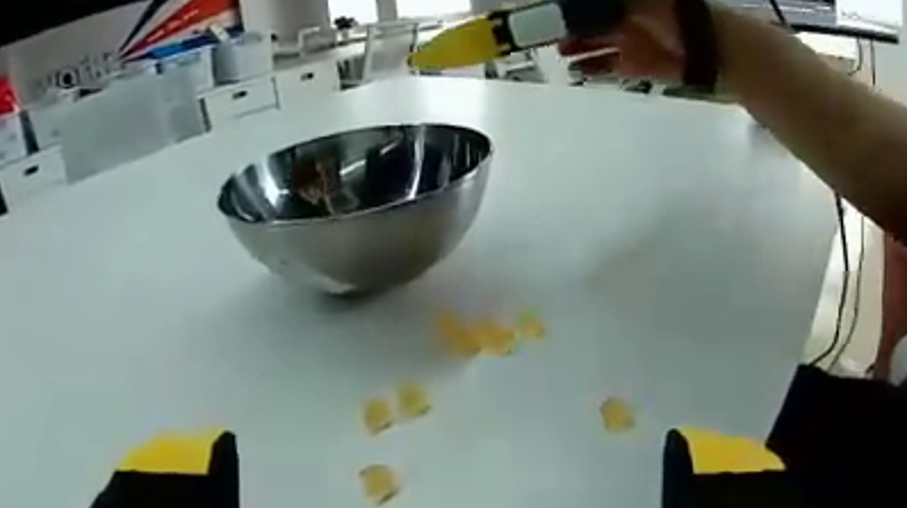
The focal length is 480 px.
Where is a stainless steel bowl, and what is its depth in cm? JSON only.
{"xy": [324, 226], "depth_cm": 25.7}
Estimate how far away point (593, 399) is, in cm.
22.6
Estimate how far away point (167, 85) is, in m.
1.209
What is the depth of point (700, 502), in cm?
6.8
